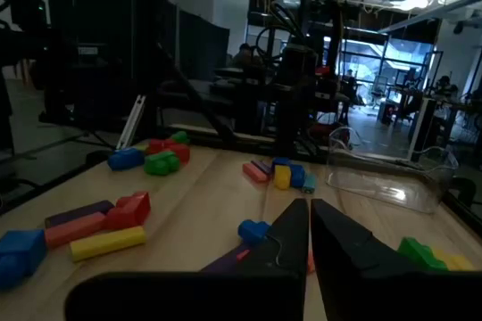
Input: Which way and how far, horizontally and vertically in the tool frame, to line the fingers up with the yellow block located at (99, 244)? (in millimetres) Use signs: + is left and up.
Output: 220, -148
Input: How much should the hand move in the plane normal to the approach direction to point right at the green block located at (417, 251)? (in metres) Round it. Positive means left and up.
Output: -0.17, -0.19
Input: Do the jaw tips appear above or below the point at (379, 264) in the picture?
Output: Above
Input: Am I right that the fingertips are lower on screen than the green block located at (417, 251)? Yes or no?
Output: No
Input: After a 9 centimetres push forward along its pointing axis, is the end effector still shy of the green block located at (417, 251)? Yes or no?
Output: Yes
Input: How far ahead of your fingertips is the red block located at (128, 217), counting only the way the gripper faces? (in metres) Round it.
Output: 0.22
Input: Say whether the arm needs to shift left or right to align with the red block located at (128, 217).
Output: left
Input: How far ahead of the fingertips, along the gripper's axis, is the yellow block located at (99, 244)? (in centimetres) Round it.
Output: 18
